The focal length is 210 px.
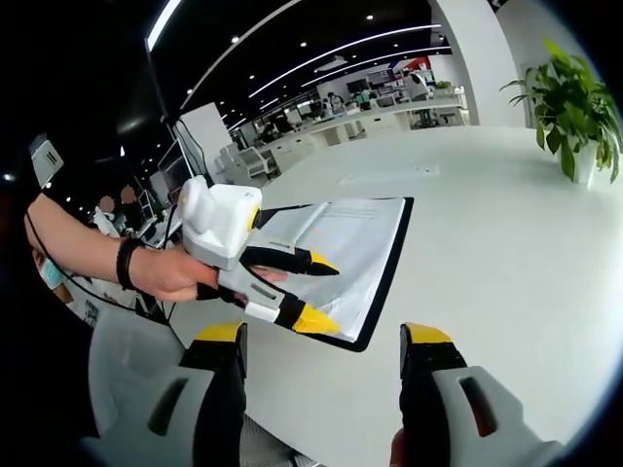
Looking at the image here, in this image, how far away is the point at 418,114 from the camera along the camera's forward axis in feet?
11.582

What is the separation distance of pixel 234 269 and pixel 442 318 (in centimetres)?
22.5

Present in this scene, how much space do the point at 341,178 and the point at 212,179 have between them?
4.177 metres

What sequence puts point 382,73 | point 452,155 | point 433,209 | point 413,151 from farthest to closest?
point 382,73, point 413,151, point 452,155, point 433,209

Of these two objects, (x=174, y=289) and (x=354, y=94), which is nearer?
(x=174, y=289)

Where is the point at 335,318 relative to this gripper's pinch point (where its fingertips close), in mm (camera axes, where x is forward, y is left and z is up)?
(98, -14, -32)

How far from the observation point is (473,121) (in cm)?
182.0

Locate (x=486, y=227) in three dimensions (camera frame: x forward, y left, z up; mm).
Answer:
(245, -262, 17)

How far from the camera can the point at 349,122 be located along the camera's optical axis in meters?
2.300

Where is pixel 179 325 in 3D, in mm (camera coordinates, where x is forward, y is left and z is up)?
(337, 301, -189)

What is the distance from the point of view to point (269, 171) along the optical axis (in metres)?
3.221

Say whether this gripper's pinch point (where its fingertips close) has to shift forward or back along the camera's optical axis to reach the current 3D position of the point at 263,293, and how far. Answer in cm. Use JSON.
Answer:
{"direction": "forward", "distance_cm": 6.3}

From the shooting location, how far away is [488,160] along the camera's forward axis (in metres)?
0.396

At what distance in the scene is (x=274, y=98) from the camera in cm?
474.9

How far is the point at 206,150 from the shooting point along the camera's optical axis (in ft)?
12.262

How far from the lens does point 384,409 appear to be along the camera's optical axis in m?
0.132

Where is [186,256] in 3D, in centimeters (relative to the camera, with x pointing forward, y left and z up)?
(17.7, 13.5, -1.9)

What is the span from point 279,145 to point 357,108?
3391mm

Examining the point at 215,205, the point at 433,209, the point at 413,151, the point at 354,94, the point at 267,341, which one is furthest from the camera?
the point at 354,94

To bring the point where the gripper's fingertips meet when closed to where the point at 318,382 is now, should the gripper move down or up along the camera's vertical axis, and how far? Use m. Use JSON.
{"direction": "down", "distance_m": 0.093}

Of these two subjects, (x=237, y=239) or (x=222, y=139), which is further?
(x=222, y=139)

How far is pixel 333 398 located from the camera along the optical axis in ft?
0.522

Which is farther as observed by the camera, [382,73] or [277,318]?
[382,73]

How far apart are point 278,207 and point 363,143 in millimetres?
598

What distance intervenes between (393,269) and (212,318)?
321mm

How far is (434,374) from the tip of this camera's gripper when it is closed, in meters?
0.083

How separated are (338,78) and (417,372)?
6600 mm
